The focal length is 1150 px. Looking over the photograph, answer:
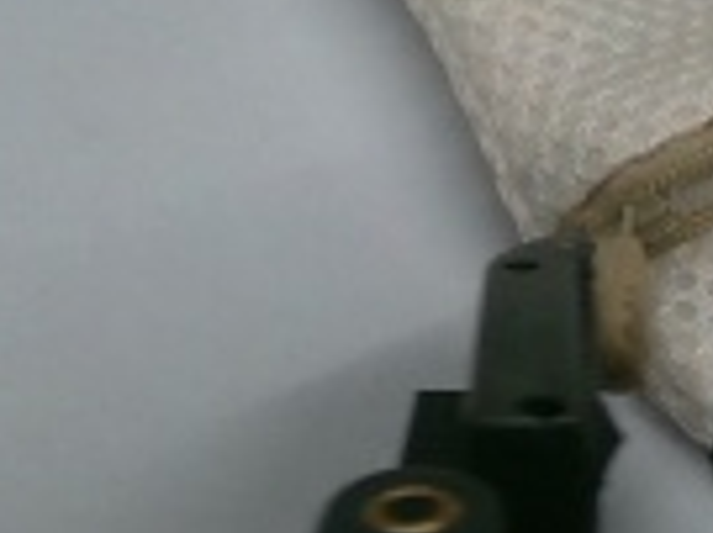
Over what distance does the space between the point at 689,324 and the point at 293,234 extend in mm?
47

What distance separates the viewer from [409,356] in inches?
5.09

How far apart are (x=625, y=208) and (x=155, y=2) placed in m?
0.07

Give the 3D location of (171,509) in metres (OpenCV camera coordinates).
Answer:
(-0.018, 0.024, 0.120)

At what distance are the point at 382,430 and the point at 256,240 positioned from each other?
2.8 cm

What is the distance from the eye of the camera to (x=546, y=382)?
0.08 m

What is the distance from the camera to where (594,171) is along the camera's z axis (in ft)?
0.39

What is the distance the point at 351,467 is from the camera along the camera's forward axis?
122mm

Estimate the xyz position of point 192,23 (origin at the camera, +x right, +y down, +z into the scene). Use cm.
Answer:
(-2.0, -3.2, 15.4)

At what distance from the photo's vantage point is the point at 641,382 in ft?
0.37

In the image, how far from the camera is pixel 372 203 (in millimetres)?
140

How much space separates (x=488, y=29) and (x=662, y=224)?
3.3cm

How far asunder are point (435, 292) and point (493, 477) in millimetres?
60

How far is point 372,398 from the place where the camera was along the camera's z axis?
0.13 m

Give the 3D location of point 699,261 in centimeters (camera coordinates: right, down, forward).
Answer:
(3.8, -0.1, 12.3)

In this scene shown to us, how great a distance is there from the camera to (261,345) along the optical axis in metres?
0.13

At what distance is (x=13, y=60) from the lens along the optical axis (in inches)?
5.91

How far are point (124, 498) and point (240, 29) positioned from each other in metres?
0.06
